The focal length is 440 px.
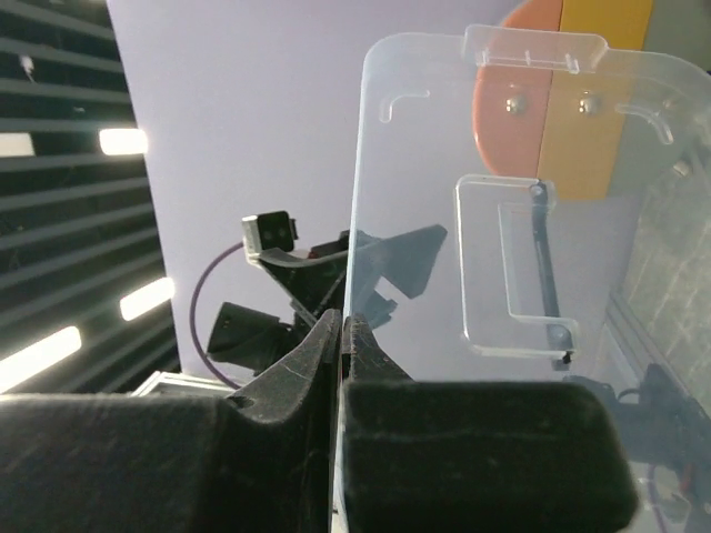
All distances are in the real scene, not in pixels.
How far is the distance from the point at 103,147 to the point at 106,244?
0.54 meters

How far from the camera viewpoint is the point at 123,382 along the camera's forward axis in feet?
8.77

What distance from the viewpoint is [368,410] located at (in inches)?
1.29

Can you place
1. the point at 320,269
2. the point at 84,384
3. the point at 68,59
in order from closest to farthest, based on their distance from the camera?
the point at 320,269, the point at 68,59, the point at 84,384

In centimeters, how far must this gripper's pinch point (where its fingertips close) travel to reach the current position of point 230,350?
29.4

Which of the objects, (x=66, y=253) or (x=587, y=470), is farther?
(x=66, y=253)

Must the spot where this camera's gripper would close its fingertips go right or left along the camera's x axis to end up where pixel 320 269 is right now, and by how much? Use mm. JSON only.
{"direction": "left", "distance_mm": 31}

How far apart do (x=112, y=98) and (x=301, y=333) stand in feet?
8.38

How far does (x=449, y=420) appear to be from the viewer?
0.106ft

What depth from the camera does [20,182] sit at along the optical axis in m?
1.99

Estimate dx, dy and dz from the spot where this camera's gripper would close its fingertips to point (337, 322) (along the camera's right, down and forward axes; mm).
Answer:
(-5, 1, -20)

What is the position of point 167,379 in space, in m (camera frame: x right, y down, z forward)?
(-0.456, 0.268, 1.006)

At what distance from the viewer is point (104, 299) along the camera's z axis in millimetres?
2492

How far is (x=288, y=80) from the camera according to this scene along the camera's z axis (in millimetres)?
720

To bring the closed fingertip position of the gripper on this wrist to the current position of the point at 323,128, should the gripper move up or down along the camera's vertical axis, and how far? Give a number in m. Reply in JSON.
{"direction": "up", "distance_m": 0.244}

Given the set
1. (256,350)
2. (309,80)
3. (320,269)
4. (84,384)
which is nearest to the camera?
(320,269)

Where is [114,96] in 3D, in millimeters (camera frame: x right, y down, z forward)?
(-1373, -923, 2385)

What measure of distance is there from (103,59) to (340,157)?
223.6cm

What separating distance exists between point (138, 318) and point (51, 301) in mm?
597

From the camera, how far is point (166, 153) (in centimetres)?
82.6

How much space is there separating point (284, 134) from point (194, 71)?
0.19 m

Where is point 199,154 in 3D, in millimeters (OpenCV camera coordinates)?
(-306, -202, 810)

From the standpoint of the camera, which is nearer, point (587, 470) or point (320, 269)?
point (587, 470)

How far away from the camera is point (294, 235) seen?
1.420 ft

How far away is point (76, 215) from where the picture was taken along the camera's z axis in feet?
7.42

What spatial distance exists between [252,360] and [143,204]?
2.63 metres

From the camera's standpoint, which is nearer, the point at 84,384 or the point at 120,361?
the point at 84,384
